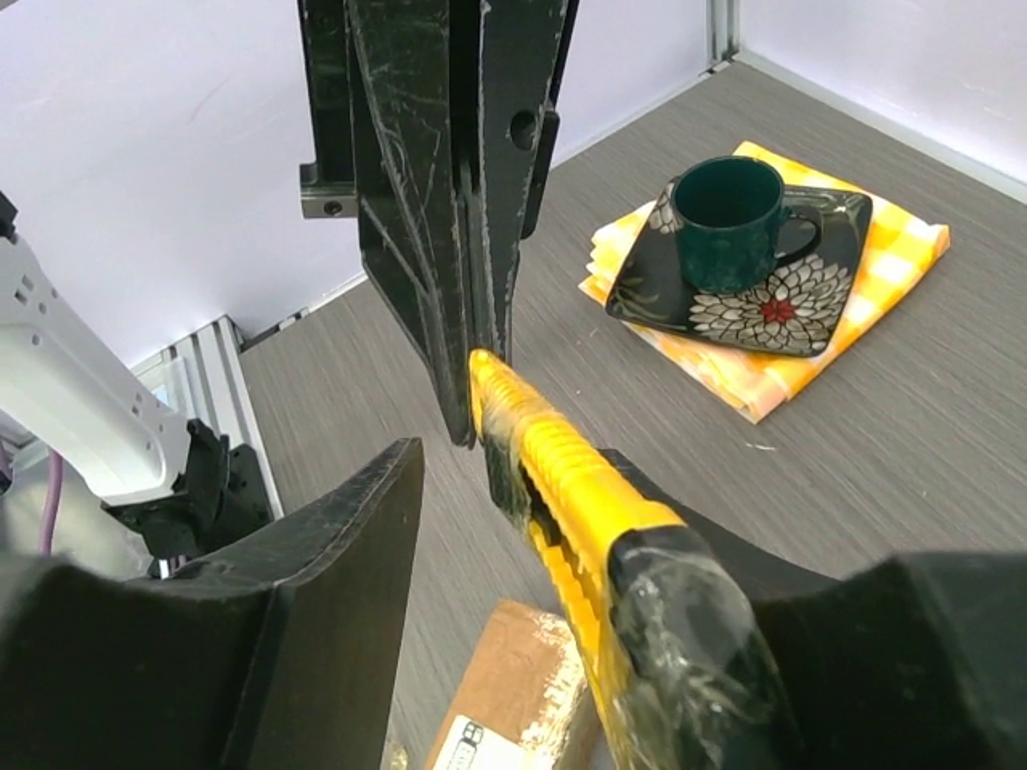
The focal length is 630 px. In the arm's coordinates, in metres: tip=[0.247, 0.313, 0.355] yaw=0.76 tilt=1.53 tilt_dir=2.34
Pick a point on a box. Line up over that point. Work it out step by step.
Box: at (522, 709)
Going straight down, the gripper lands at: (504, 460)
Error right in the picture ≈ -0.064 m (measured parallel to the ground, though from here the point appears right of the landing spot)
Error up in the picture ≈ -0.007 m
Picture right, in the arm's axes = (cos(yaw), sin(yaw)) = (cos(0.76), sin(0.76)) = (0.725, 0.689)
Picture up, in the arm's axes = (-sin(yaw), cos(yaw)) = (-0.689, 0.725)
Move = error right × picture right + error up × picture up = -0.064 × (0.725, 0.689) + (-0.007) × (-0.689, 0.725) = (-0.042, -0.049) m
Target = tip + move = (0.247, 0.313) + (-0.042, -0.049) = (0.205, 0.264) m
Distance to move = √((-0.042)² + (-0.049)²) = 0.065 m
Lined up before the move (within 0.02 m)? 0.065 ≥ 0.02, so no
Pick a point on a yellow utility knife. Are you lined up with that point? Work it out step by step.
Yellow utility knife: at (650, 568)
Going straight down, the gripper lands at: (504, 460)
Error right in the picture ≈ 0.033 m
Error up in the picture ≈ -0.052 m
Picture right, in the arm's axes = (cos(yaw), sin(yaw)) = (cos(0.76), sin(0.76)) = (0.725, 0.689)
Picture up, in the arm's axes = (-sin(yaw), cos(yaw)) = (-0.689, 0.725)
Move = error right × picture right + error up × picture up = 0.033 × (0.725, 0.689) + (-0.052) × (-0.689, 0.725) = (0.060, -0.015) m
Target = tip + move = (0.247, 0.313) + (0.060, -0.015) = (0.307, 0.298) m
Distance to move = √(0.060² + (-0.015)²) = 0.062 m
Lined up (within 0.02 m)? 0.062 ≥ 0.02, so no
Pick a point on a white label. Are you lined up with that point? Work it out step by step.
White label: at (472, 746)
Going straight down, the gripper lands at: (504, 460)
Error right in the picture ≈ -0.094 m
Error up in the picture ≈ -0.025 m
Picture right, in the arm's axes = (cos(yaw), sin(yaw)) = (cos(0.76), sin(0.76)) = (0.725, 0.689)
Picture up, in the arm's axes = (-sin(yaw), cos(yaw)) = (-0.689, 0.725)
Move = error right × picture right + error up × picture up = -0.094 × (0.725, 0.689) + (-0.025) × (-0.689, 0.725) = (-0.051, -0.083) m
Target = tip + move = (0.247, 0.313) + (-0.051, -0.083) = (0.196, 0.230) m
Distance to move = √((-0.051)² + (-0.083)²) = 0.097 m
Lined up (within 0.02 m)? 0.097 ≥ 0.02, so no
